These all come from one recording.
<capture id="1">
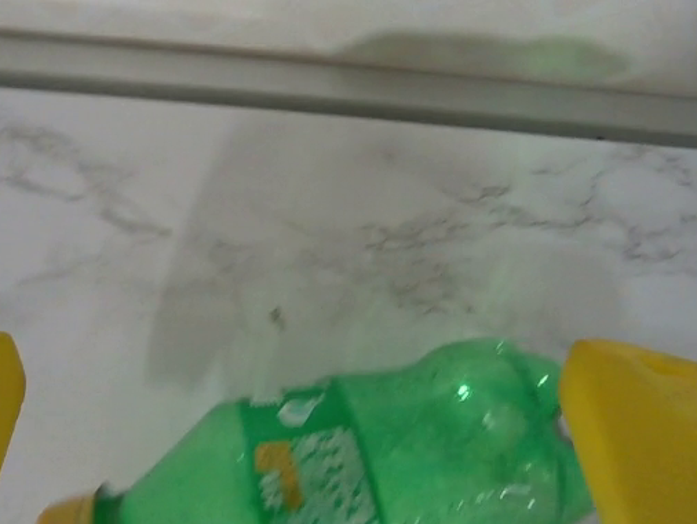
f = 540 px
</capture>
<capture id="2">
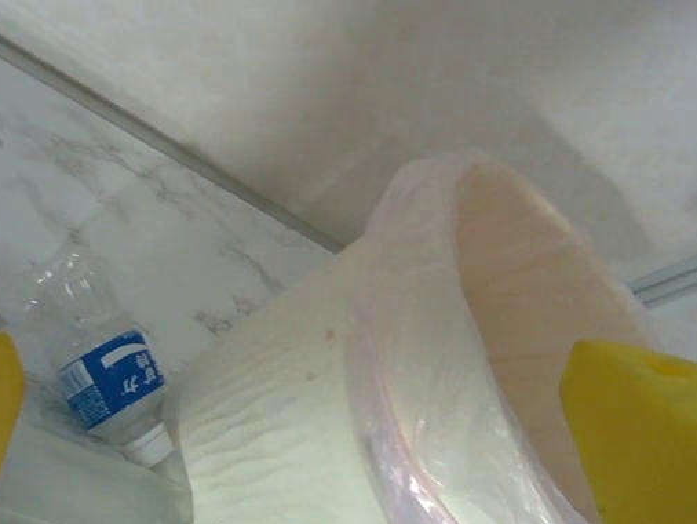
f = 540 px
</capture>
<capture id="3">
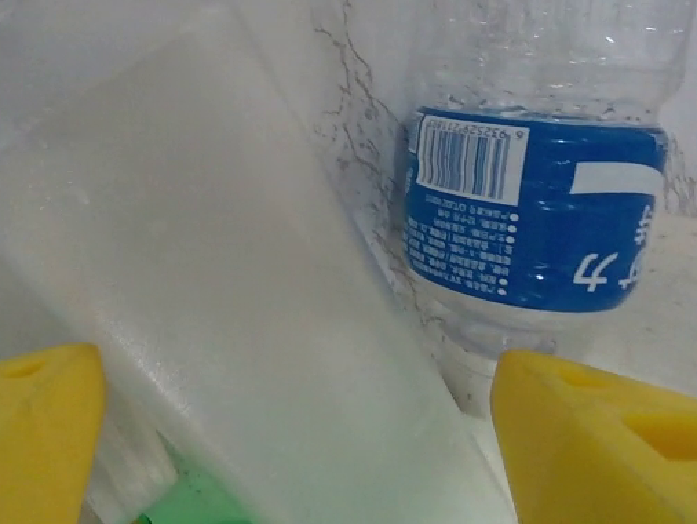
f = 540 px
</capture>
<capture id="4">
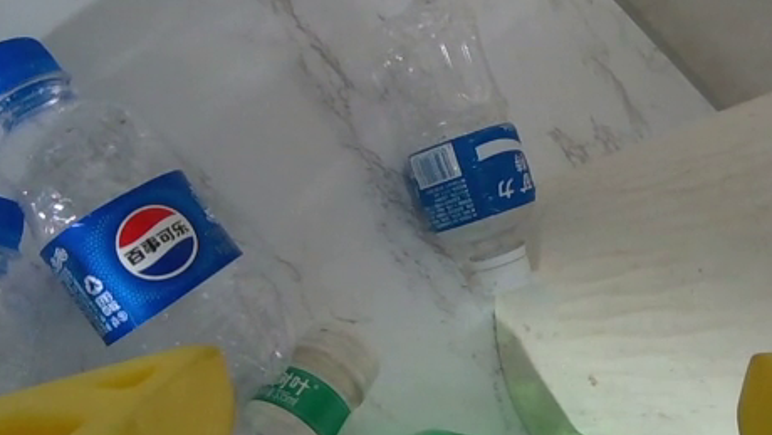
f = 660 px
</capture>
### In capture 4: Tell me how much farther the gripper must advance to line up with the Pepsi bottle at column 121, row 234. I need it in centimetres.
~11.5 cm

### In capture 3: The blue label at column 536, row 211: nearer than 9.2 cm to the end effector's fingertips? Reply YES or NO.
YES

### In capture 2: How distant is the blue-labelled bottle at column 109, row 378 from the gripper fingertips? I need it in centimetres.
~30.6 cm

